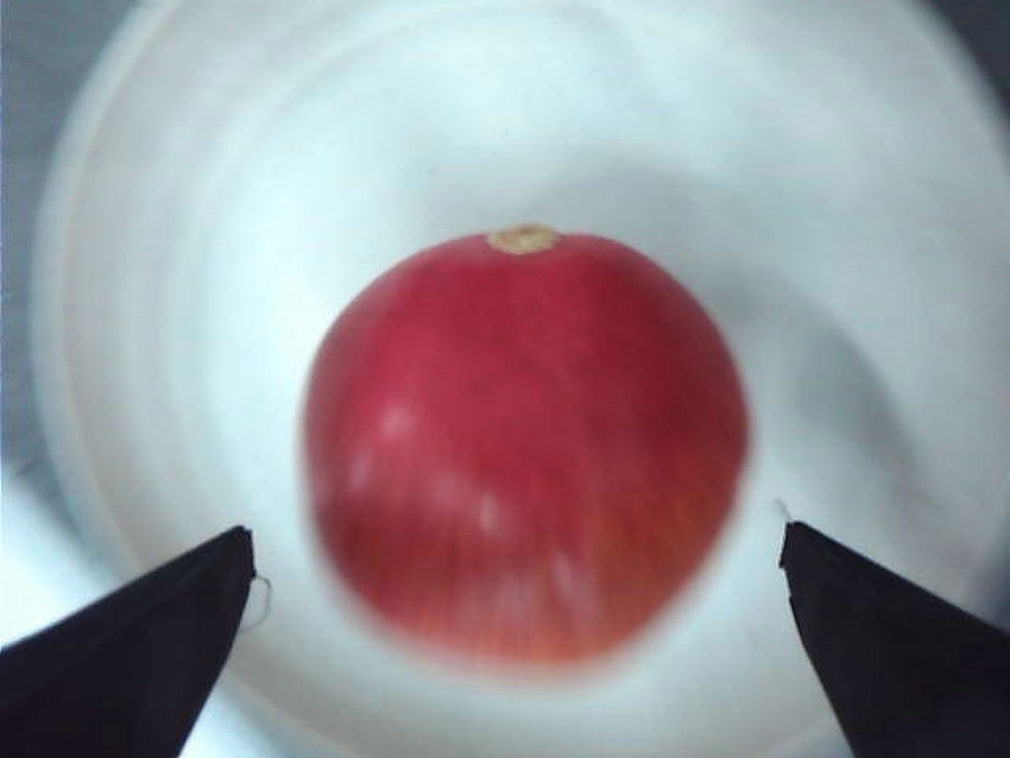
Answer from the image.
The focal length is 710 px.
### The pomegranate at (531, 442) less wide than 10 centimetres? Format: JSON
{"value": true}

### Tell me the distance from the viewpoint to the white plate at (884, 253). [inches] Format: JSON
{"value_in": 5.7}

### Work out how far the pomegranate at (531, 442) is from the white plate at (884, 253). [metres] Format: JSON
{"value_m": 0.093}

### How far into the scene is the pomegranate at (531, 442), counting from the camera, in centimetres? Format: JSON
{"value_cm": 9.7}

